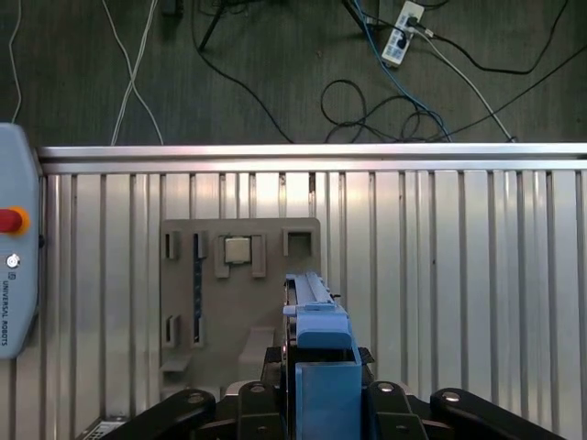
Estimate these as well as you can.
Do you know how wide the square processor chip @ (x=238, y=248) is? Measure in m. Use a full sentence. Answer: The width of the square processor chip @ (x=238, y=248) is 0.033 m.
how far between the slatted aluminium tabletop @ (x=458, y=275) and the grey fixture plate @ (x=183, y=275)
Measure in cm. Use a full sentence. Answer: As the crow flies, the slatted aluminium tabletop @ (x=458, y=275) to the grey fixture plate @ (x=183, y=275) is 36.2 cm.
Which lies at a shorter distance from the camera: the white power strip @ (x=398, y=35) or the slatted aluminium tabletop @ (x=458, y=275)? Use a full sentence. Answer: Between the slatted aluminium tabletop @ (x=458, y=275) and the white power strip @ (x=398, y=35), the nearer to the camera turns out to be the slatted aluminium tabletop.
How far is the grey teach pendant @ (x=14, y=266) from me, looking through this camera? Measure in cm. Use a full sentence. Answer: The grey teach pendant @ (x=14, y=266) sits 44.6 cm from the camera.
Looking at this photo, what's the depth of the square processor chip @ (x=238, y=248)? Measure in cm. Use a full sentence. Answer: The square processor chip @ (x=238, y=248) lies at roughly 46.7 cm from the camera.
